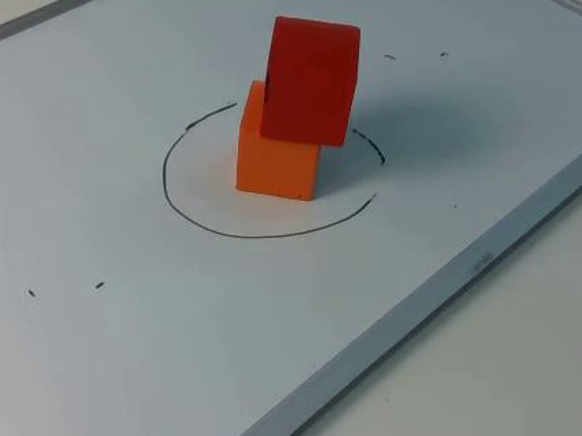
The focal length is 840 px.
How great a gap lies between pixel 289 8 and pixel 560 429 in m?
0.40

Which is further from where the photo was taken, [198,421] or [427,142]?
[427,142]

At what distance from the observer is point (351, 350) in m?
0.47

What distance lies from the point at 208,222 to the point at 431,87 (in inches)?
8.48

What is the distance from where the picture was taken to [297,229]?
0.52 m

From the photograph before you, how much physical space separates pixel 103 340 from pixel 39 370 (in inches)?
1.48

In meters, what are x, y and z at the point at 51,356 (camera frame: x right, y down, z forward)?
(-0.129, 0.075, 0.446)

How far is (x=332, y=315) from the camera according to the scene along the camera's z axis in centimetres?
48.0

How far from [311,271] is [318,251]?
1.7 cm

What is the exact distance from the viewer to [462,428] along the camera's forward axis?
0.44 metres

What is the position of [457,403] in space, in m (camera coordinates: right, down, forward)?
(0.089, 0.099, 0.452)

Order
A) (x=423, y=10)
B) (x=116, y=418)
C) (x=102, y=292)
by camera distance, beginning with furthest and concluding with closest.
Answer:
(x=423, y=10) > (x=102, y=292) > (x=116, y=418)

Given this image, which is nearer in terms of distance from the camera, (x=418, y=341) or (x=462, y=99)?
(x=418, y=341)

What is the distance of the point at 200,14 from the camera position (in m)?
0.68

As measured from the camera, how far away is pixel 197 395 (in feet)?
1.43

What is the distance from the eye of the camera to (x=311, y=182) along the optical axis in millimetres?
529

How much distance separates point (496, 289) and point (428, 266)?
0.04 m

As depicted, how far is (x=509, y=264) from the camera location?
52.5 cm

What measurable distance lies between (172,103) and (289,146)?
124 millimetres

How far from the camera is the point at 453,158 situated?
580 millimetres

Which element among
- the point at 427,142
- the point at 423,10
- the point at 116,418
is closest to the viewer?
the point at 116,418

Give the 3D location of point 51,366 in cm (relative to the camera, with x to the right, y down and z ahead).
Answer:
(-12.8, 7.9, 44.1)
